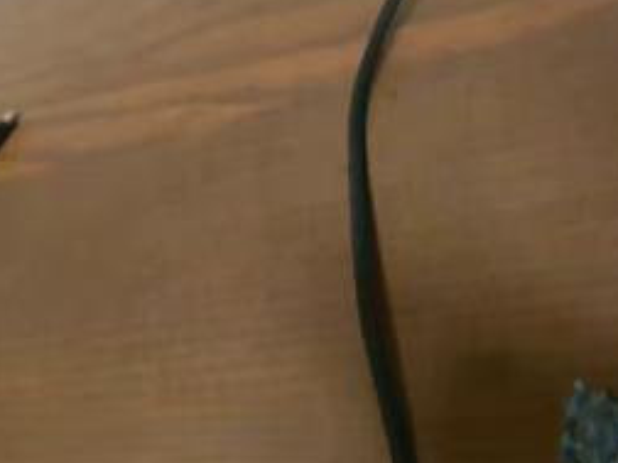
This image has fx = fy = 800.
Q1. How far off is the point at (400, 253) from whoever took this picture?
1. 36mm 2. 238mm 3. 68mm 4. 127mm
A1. 2.

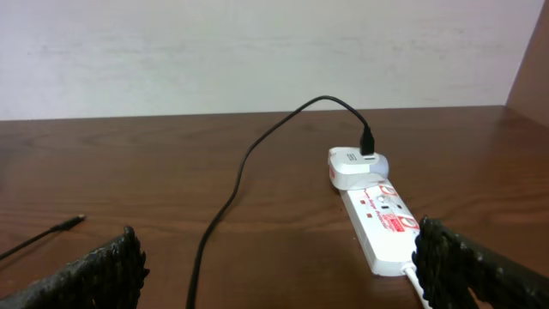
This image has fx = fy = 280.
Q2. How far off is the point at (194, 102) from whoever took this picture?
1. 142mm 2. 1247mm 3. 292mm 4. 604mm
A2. 4.

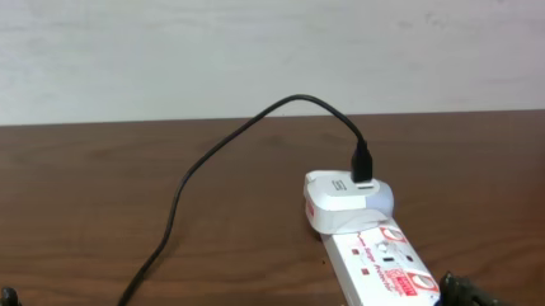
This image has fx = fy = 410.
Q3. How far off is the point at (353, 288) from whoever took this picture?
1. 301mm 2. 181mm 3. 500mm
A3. 1.

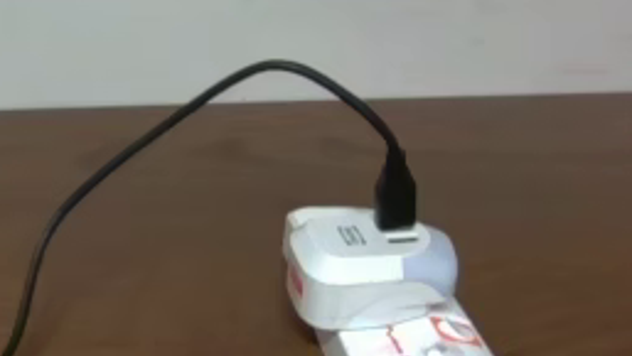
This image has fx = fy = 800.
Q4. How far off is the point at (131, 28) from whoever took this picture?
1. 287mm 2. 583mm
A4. 2.

